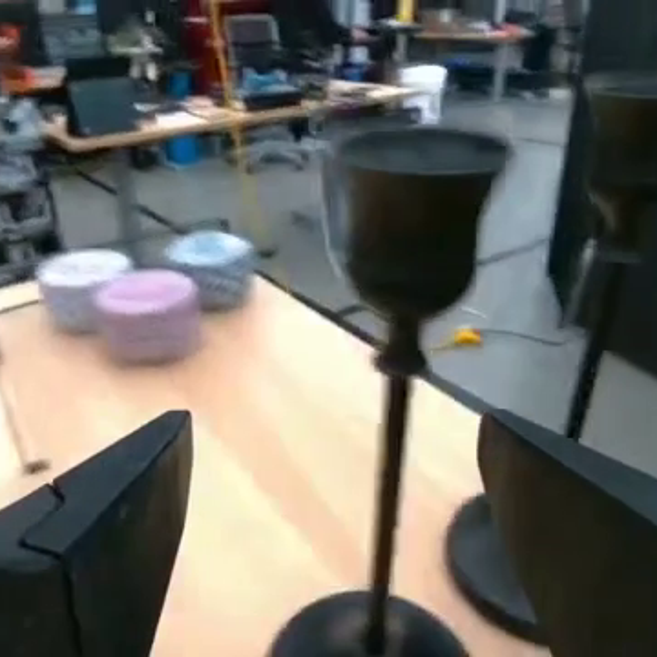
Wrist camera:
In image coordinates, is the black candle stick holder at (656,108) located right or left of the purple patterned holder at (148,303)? right
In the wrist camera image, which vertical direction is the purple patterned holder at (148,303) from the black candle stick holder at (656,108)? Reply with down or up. down
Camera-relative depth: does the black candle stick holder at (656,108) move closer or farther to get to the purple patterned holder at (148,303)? farther
